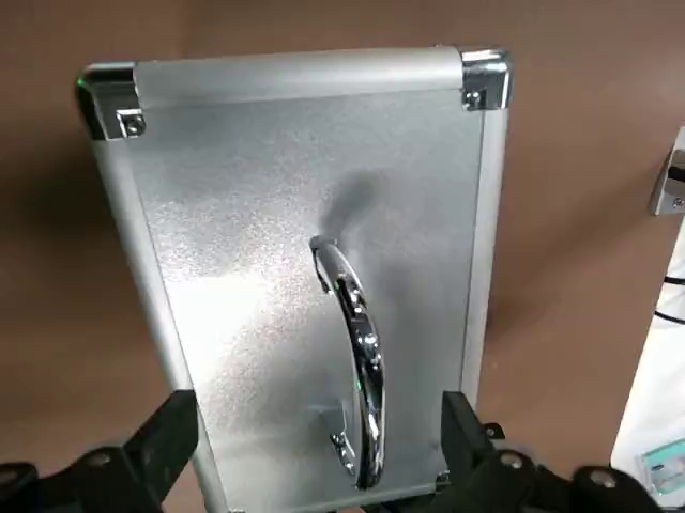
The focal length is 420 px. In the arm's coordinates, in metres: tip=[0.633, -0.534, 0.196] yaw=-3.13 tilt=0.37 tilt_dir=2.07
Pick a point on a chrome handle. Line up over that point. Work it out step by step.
Chrome handle: at (358, 353)
Spot straight below the gripper: (313, 343)
Error right in the picture ~ 0.012 m
Error up in the picture ~ 0.024 m (measured parallel to the ground, though from here the point appears below the landing spot)
Picture right, in the arm's axes = (cos(yaw), sin(yaw)) = (cos(-3.13), sin(-3.13)) = (-1.000, -0.012)
Picture up, in the arm's axes = (-sin(yaw), cos(yaw)) = (0.012, -1.000)
Move = error right * picture right + error up * picture up = 0.012 * (-1.000, -0.012) + 0.024 * (0.012, -1.000) = (-0.012, -0.024) m
Goal = tip + move = (0.633, -0.534) + (-0.012, -0.024) = (0.621, -0.558) m
Distance to move = sqrt((-0.012)**2 + (-0.024)**2) = 0.027 m
Lined up already (within 0.02 m)? 0.027 >= 0.02, so no
